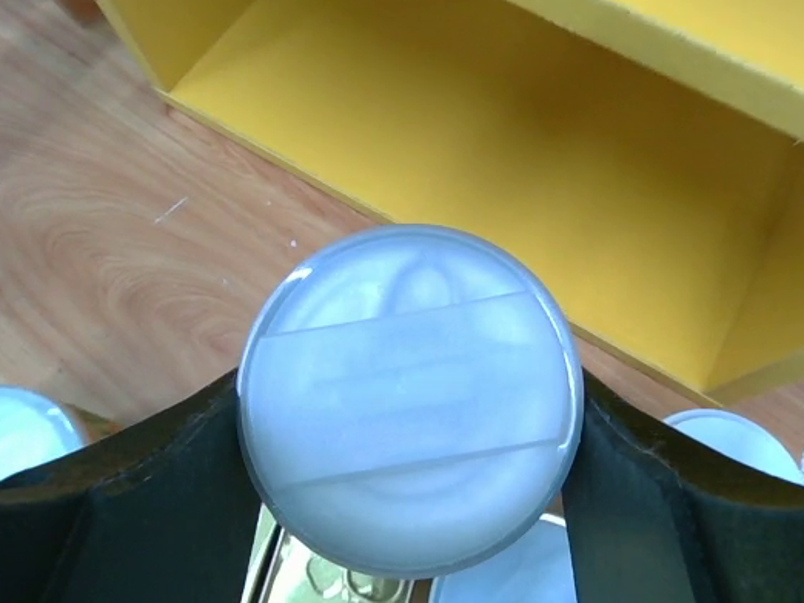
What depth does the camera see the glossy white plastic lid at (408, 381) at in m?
0.11 m

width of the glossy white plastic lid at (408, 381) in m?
0.06 m

